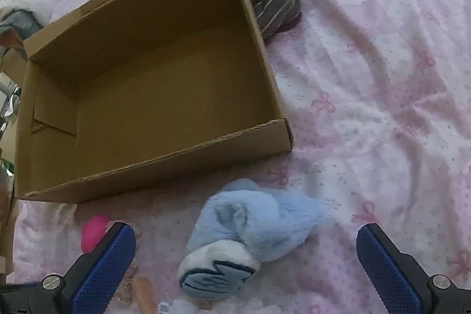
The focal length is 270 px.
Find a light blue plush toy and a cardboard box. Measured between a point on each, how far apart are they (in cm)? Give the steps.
Light blue plush toy: pixel (265, 222), depth ≈ 14.4 cm
Cardboard box: pixel (152, 85), depth ≈ 30.5 cm
Difference across the image ≈ 17.3 cm
Depth difference = 30.5 - 14.4 = 16.1 cm
Straight-line distance = √(difference across the image² + depth difference²) = √(17.3² + 16.1²) = 23.6 cm
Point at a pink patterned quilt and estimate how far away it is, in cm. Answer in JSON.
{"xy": [439, 93], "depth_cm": 20.0}
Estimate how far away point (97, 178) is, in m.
0.18
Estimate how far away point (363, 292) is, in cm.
15.8
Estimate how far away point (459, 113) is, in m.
0.19
